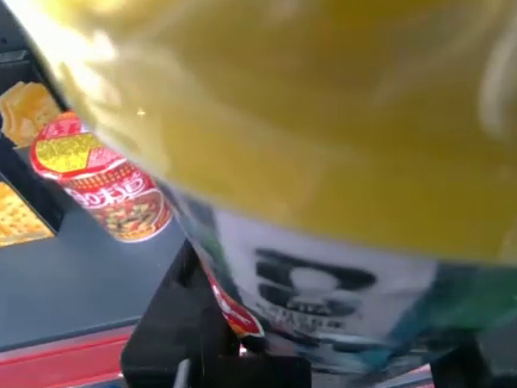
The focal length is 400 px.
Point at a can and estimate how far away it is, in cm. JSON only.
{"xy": [100, 179], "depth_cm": 28.0}
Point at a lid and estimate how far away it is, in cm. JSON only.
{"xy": [69, 155], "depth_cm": 28.4}
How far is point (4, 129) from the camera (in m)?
0.42
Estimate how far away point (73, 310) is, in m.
0.32
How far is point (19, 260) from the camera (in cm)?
35.1
